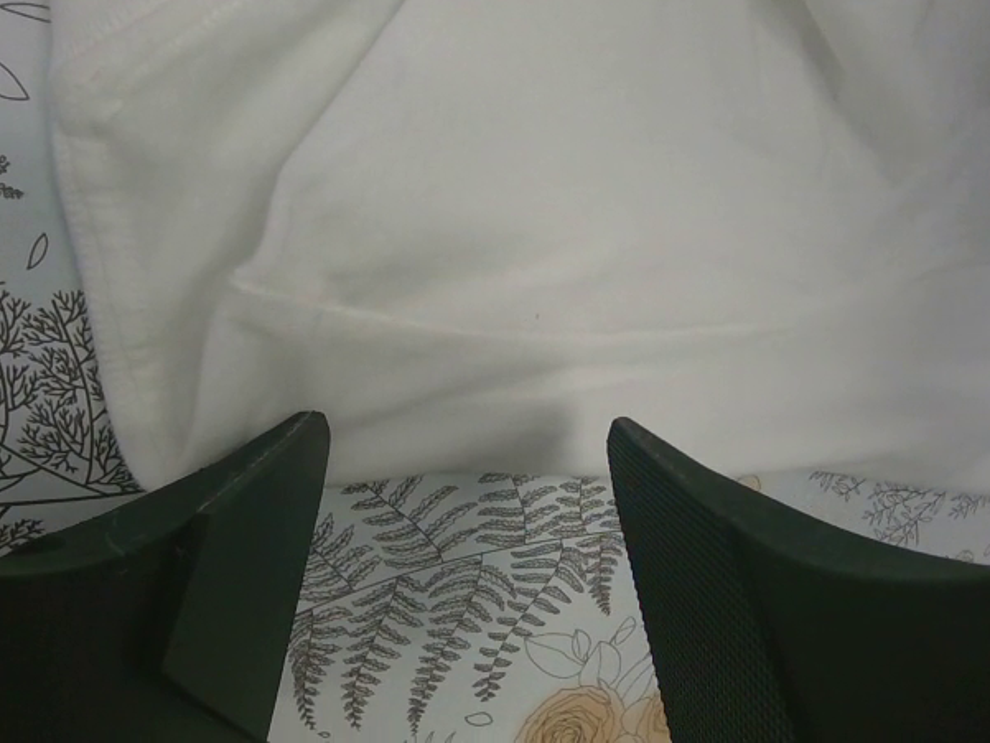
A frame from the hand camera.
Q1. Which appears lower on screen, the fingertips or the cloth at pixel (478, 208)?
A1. the fingertips

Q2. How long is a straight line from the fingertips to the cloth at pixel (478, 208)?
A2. 54 mm

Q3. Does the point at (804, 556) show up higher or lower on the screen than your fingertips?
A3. lower

